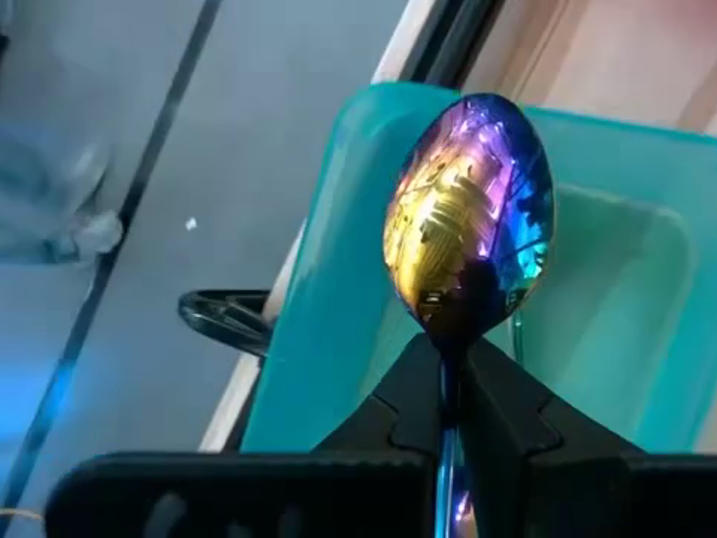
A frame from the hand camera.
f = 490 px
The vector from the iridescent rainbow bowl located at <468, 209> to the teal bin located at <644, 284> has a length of 5 in.
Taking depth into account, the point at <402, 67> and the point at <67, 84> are 84 in apart.
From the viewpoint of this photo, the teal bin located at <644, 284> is 7 in away.
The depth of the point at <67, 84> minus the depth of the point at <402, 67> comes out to 68 in.
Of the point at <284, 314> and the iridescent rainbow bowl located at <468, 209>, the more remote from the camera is the point at <284, 314>.
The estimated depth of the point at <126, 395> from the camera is 65 in.
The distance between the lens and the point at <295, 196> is 53 in.
